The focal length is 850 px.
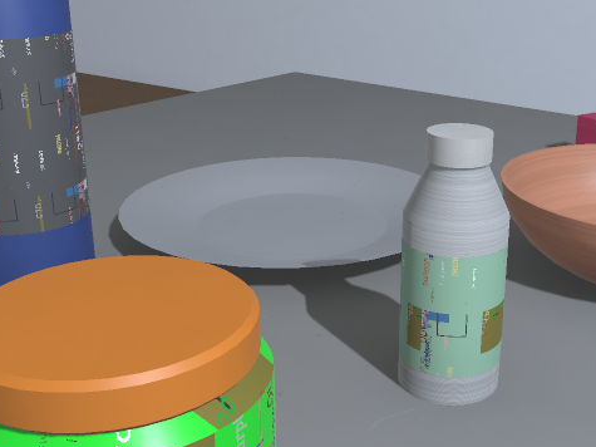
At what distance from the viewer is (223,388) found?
22.5 cm

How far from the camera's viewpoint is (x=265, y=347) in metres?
0.259

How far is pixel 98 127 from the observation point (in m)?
0.914

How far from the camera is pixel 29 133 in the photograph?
0.492 meters

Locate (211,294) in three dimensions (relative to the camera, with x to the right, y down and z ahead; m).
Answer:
(-0.025, 0.020, 0.252)

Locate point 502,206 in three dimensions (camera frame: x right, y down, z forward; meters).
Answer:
(0.092, -0.008, 0.379)

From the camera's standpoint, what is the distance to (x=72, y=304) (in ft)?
0.812

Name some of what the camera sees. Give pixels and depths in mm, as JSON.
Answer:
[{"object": "plate", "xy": [274, 212], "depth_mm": 645}, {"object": "bottle", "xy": [453, 270], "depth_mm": 374}]

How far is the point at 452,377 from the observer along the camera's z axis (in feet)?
1.289

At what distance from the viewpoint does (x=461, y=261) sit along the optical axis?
373 millimetres

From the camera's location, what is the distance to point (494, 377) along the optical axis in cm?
40.5
